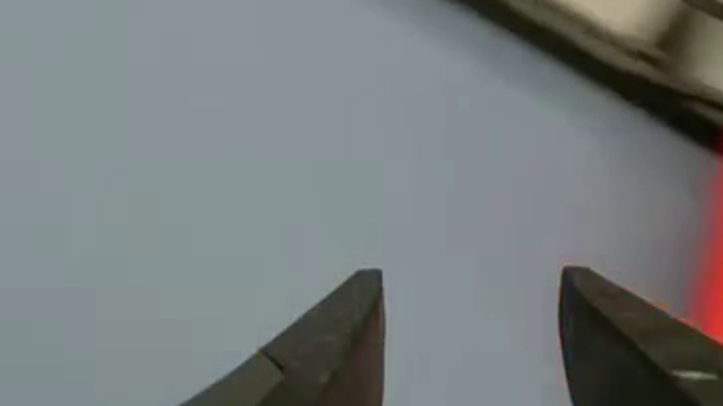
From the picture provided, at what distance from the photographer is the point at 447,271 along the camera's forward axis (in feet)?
0.819

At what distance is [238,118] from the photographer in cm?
26.8

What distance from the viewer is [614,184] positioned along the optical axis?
27.6cm

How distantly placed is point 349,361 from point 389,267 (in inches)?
6.72

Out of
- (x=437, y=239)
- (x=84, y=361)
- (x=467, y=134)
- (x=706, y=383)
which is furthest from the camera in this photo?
(x=467, y=134)

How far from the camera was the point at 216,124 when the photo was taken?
0.871 ft

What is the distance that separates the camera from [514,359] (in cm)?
23.7

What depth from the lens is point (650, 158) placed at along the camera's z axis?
285 mm

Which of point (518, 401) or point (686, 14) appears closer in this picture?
point (518, 401)

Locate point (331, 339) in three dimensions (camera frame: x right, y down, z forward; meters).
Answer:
(-0.003, 0.016, 0.079)

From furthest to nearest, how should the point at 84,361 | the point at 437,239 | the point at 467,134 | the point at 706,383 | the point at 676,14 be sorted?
the point at 676,14, the point at 467,134, the point at 437,239, the point at 84,361, the point at 706,383

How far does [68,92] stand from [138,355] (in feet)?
0.361

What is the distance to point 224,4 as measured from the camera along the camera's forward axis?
0.960 ft

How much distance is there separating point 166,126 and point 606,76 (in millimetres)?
197

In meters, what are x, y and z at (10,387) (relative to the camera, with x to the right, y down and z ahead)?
(-0.110, 0.058, 0.214)

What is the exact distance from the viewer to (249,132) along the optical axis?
0.872ft

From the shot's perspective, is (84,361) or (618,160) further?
(618,160)

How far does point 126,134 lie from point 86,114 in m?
0.018

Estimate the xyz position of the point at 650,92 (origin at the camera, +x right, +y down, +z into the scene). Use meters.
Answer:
(0.134, -0.051, 0.291)

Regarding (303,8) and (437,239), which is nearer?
(437,239)

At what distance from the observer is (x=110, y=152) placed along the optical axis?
25.4 cm

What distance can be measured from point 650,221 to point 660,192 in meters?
0.017

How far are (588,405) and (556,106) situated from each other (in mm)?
218
